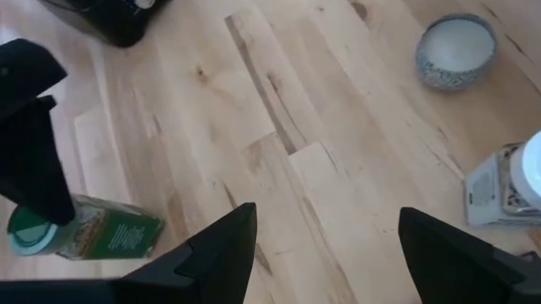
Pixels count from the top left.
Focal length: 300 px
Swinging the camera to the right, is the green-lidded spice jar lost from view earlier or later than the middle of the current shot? earlier
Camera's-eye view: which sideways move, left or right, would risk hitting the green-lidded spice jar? left
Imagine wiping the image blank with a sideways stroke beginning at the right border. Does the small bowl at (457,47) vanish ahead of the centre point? yes
